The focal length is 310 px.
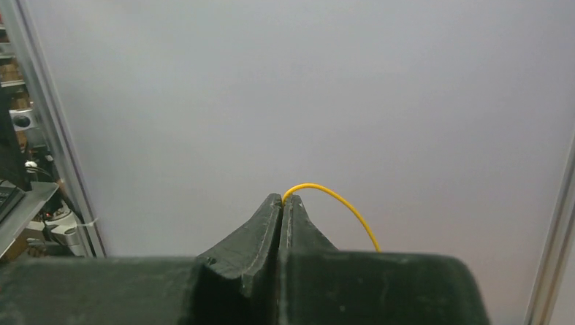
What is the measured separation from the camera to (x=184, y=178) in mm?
671

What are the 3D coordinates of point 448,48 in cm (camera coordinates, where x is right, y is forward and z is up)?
(28.3, 54.1, 19.9)

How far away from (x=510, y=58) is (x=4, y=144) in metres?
0.871

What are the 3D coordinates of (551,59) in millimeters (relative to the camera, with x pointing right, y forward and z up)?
(459, 534, 179)

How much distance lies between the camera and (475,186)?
2.063 feet

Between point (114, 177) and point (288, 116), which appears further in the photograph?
point (114, 177)

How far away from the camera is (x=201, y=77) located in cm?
59.4

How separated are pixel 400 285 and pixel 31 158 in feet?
2.646

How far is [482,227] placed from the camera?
0.659m

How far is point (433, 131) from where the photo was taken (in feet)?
1.953

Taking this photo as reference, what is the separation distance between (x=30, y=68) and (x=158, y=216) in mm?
373

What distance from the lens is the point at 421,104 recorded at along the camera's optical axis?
0.580 metres

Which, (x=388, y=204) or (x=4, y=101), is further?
(x=388, y=204)

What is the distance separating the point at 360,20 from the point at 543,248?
62.4 centimetres

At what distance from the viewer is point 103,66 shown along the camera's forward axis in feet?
1.967

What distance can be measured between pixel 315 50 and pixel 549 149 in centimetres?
48.8

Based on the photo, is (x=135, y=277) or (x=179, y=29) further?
(x=179, y=29)

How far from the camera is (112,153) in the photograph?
0.663 metres

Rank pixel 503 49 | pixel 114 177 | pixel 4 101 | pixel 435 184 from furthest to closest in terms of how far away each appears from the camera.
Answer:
pixel 114 177 > pixel 435 184 > pixel 503 49 > pixel 4 101

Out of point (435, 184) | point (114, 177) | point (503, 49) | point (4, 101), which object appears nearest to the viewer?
point (4, 101)

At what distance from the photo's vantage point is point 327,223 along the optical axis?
2.246ft

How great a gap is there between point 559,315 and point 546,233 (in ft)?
0.628

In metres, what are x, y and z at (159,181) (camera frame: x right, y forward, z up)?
(-0.275, 0.678, -0.041)
